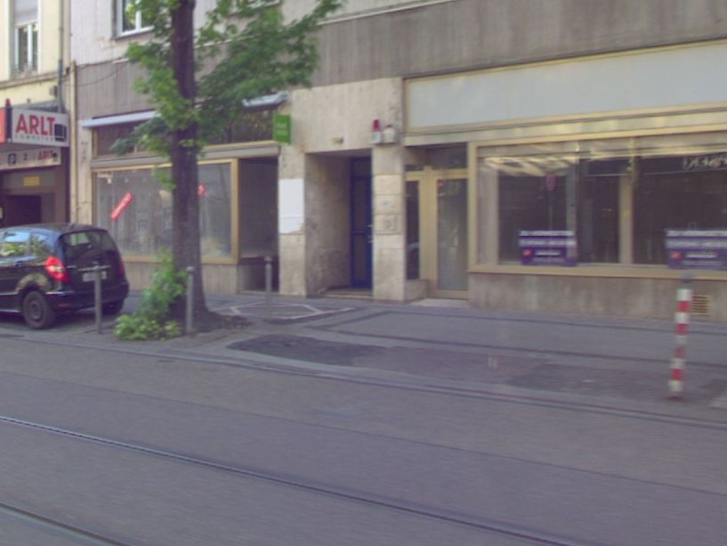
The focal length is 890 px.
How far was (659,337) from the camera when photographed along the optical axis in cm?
1251

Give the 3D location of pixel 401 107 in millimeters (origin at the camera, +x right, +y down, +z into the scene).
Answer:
(617, -2721, 15378)

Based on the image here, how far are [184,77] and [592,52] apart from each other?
235 inches

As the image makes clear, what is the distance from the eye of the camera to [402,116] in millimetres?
15333

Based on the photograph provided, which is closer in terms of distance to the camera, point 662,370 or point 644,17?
point 662,370

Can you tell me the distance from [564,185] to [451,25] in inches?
330

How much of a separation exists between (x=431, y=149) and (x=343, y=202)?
2827mm

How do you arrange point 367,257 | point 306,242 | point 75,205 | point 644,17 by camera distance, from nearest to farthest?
point 644,17, point 306,242, point 367,257, point 75,205

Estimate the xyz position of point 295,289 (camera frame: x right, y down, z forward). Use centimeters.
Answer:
(-125, 29, 1656)

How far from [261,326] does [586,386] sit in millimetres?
4959

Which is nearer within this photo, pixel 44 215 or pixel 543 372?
pixel 543 372

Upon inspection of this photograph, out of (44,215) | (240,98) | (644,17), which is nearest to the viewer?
(240,98)

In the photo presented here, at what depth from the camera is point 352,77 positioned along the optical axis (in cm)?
1577

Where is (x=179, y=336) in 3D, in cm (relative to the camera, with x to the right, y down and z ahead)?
(-243, 83, 1167)

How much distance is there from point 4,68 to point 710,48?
15.6 m

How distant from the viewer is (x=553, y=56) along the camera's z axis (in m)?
14.1

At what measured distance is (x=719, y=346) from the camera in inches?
462

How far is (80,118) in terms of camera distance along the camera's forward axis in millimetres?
19384

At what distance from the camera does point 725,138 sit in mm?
13150

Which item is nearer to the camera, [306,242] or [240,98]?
[240,98]

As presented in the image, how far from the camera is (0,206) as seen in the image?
2142cm

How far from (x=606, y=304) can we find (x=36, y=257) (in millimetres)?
8481

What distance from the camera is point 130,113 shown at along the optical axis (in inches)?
730
